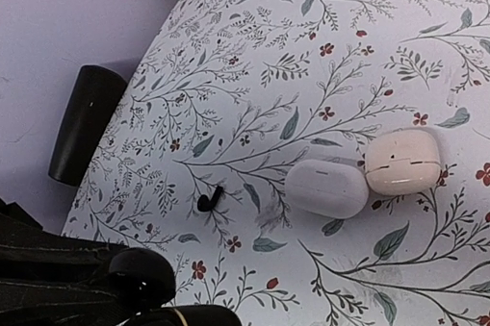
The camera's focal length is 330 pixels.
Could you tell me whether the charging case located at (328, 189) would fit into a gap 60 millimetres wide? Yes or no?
yes
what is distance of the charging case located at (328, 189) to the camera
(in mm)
225
